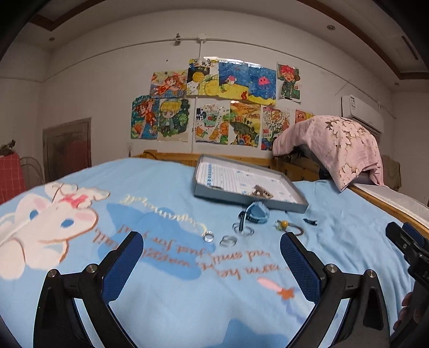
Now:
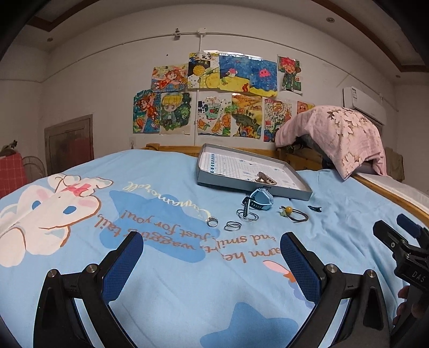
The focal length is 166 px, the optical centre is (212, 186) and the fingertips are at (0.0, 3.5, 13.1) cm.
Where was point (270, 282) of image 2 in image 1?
[263, 299]
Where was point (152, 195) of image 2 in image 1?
[149, 208]
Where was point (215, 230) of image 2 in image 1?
[211, 245]
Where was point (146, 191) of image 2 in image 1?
[143, 205]
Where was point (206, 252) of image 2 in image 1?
[202, 269]
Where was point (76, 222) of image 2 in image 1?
[74, 237]
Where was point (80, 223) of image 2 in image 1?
[78, 237]
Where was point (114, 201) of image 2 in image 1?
[111, 214]
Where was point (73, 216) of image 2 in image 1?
[71, 230]
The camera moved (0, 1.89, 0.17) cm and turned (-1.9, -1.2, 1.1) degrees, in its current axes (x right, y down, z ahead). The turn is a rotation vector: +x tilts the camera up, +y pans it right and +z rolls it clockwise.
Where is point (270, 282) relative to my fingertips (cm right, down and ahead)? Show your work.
In image 1: (263, 299)
Lens distortion: too large to triangulate
Depth ≈ 16.1 cm
Right of the camera ≈ 6.7 cm
Down from the camera ≈ 11.2 cm
From the fingertips = (right, down, depth) − fingertips = (6.7, 11.2, 16.1) − (0.0, 3.5, 13.1) = (6.7, 7.7, 3.0) cm
If I closed now, would that point be between the fingertips? no
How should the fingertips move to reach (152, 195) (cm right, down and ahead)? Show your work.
In image 1: (149, 208)
Lens distortion: small
Corrected for the turn = (149, 208) rotated by (1.9, 1.2, -1.1) degrees = (154, 203)
Shift in y = 203 − 195 = 8 px, too small to triangulate
Depth ≈ 32.1 cm
Right of the camera ≈ -12.1 cm
Down from the camera ≈ 1.7 cm
From the fingertips = (right, down, depth) − fingertips = (-12.1, 1.7, 32.1) − (0.0, 3.5, 13.1) = (-12.1, -1.8, 19.0) cm
If I closed now, would that point be between the fingertips? no
